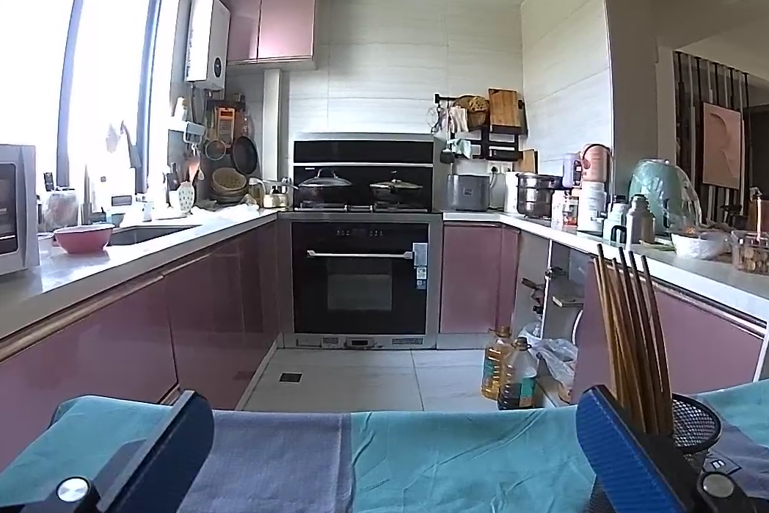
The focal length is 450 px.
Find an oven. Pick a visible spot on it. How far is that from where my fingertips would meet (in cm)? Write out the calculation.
Where the fingertips would meet: at (393, 382), depth: about 13.1 cm
Oven: at (363, 271), depth: about 248.3 cm
Ahead = object depth - fingertip depth = 248.3 - 13.1 = 235.2 cm
Right of the fingertips: about -16.8 cm
Down from the fingertips: about 0.7 cm
Distance = sqrt(ahead^2 + right^2 + down^2) = sqrt(235.2^2 + (-16.8)^2 + 0.7^2) = 235.8 cm
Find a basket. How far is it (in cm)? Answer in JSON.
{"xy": [693, 424], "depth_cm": 26.8}
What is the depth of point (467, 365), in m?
2.386
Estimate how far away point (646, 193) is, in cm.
159.3
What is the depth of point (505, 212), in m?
2.603
